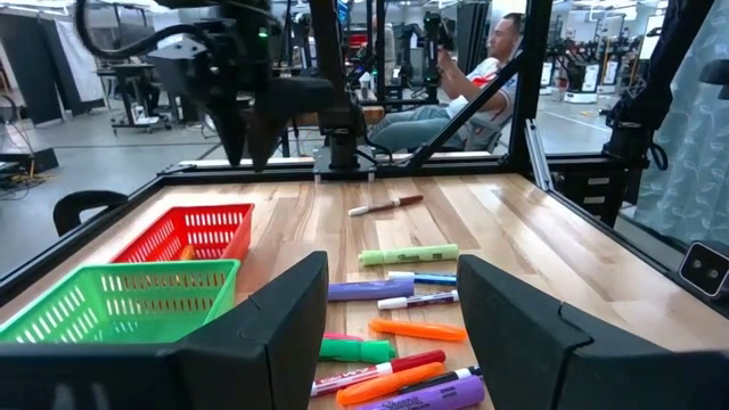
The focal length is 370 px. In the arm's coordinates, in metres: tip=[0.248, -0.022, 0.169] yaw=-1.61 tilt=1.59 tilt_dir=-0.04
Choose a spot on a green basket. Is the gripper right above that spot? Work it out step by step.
Green basket: pixel (125, 303)
Spot straight below the gripper: below the picture
Gap right in the picture ~ -0.247 m
Gap up in the picture ~ 0.210 m
Picture right, in the arm's axes = (cos(yaw), sin(yaw)) = (cos(-1.61), sin(-1.61)) = (-0.039, -0.999)
Picture up, in the arm's axes = (-sin(yaw), cos(yaw)) = (0.999, -0.039)
Move = gap right * picture right + gap up * picture up = -0.247 * (-0.039, -0.999) + 0.210 * (0.999, -0.039) = (0.219, 0.239) m
New position = tip + move = (0.248, -0.022) + (0.219, 0.239) = (0.467, 0.217) m
Length of the move = sqrt(0.219**2 + 0.239**2) = 0.324 m
Lined up (within 0.02 m)? 0.324 >= 0.02, so no
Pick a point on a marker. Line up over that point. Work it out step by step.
Marker: pixel (327, 385)
Spot straight below the gripper: below the picture
Gap right in the picture ~ -0.044 m
Gap up in the picture ~ 0.124 m
Picture right, in the arm's axes = (cos(yaw), sin(yaw)) = (cos(-1.61), sin(-1.61)) = (-0.039, -0.999)
Picture up, in the arm's axes = (-sin(yaw), cos(yaw)) = (0.999, -0.039)
Move = gap right * picture right + gap up * picture up = -0.044 * (-0.039, -0.999) + 0.124 * (0.999, -0.039) = (0.126, 0.039) m
New position = tip + move = (0.248, -0.022) + (0.126, 0.039) = (0.374, 0.017) m
Length of the move = sqrt(0.126**2 + 0.039**2) = 0.132 m
Lined up to begin with (within 0.02 m)? 0.132 >= 0.02, so no
